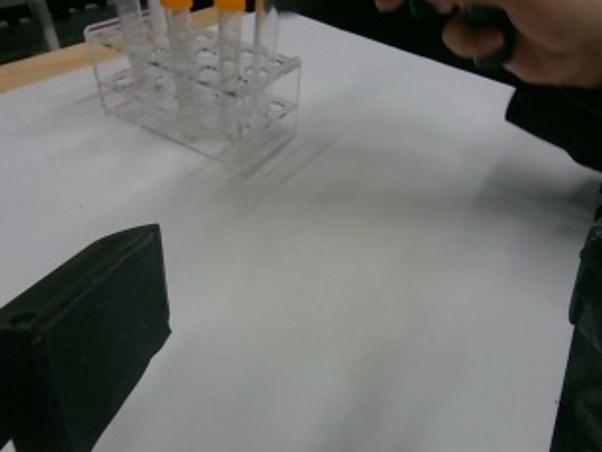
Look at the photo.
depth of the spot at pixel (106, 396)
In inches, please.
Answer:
Approximately 2.9in
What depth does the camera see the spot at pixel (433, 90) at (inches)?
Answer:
Approximately 19.2in
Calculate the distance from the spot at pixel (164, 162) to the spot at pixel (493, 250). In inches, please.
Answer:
Approximately 10.4in
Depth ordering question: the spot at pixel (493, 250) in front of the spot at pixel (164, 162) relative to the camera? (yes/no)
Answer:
Yes
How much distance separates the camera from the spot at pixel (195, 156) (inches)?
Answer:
Approximately 14.1in
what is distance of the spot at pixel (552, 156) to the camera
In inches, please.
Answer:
Approximately 15.9in
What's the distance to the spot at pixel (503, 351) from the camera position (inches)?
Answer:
Approximately 9.5in
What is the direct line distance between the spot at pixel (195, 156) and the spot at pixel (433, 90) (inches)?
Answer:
Approximately 11.5in
